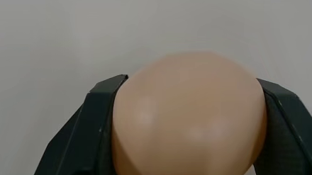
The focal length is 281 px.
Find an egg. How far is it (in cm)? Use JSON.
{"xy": [187, 123], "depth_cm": 6.7}
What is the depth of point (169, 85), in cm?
7.4
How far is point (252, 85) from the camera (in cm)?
7.8
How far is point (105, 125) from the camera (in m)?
0.07
